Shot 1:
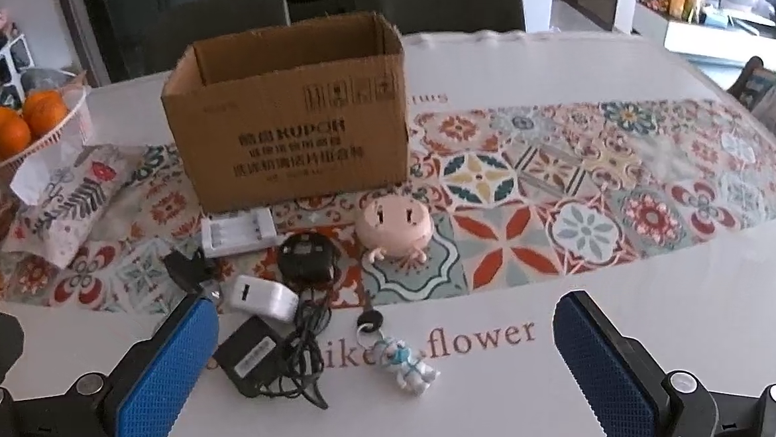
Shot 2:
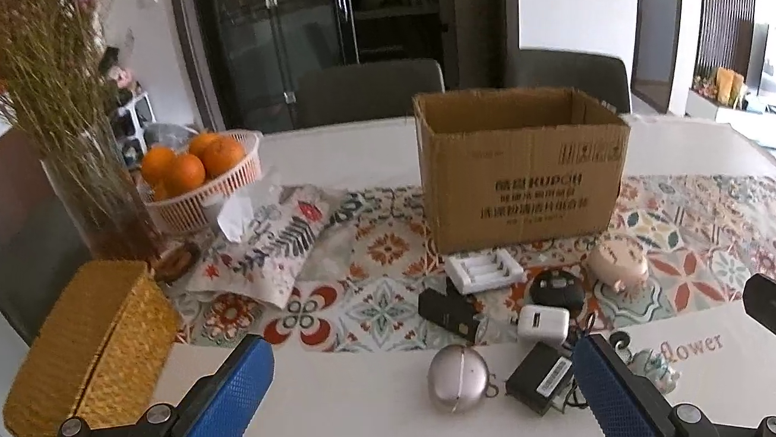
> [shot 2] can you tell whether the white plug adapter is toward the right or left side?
right
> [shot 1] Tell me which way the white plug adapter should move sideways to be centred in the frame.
right
